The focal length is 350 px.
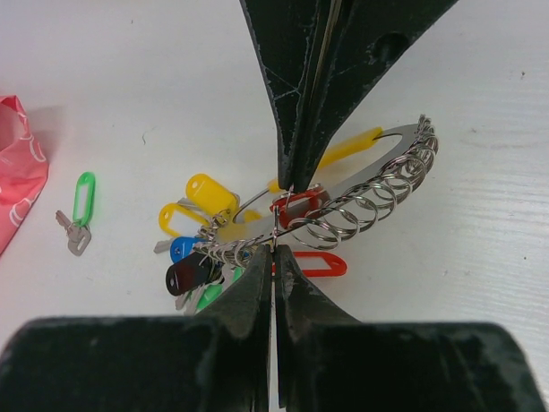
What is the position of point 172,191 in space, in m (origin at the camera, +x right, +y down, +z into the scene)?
(-0.078, -0.011, 0.267)

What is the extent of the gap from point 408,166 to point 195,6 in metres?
0.25

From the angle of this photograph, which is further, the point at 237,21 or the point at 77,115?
the point at 77,115

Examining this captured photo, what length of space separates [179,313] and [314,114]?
18.8 cm

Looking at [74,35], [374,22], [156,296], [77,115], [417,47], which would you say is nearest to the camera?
[374,22]

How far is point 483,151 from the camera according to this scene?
0.618 ft

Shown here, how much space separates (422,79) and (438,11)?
159 millimetres

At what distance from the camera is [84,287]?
282mm

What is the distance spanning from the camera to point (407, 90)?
0.695 ft

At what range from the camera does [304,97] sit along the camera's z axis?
0.10m

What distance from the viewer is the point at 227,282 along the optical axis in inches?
8.91

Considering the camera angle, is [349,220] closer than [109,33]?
Yes

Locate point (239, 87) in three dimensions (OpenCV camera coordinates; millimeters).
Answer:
(-26, -89, 262)

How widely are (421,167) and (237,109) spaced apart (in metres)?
0.16

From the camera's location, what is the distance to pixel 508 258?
0.570 ft

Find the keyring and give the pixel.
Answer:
(374, 182)

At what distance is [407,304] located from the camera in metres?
0.19

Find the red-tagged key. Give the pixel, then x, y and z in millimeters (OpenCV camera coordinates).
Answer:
(299, 207), at (11, 1, 151)

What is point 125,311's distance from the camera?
0.855 ft
